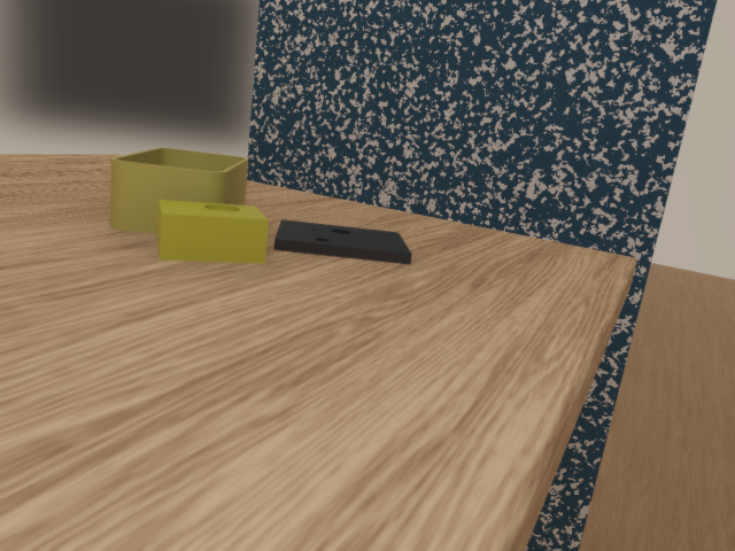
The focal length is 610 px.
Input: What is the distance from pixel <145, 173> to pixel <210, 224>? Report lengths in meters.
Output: about 0.079 metres
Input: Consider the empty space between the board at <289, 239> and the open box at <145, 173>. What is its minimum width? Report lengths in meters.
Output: about 0.036 metres
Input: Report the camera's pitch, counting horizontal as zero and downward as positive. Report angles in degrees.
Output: about 15°
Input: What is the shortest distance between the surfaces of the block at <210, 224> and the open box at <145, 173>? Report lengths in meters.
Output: about 0.014 metres
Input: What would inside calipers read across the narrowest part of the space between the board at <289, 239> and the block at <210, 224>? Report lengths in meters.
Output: about 0.013 metres
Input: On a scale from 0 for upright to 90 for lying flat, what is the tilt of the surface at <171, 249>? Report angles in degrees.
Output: about 0°
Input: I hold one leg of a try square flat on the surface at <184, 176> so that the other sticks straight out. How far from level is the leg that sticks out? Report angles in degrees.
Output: about 1°
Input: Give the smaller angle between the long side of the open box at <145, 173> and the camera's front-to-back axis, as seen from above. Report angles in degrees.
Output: about 5°
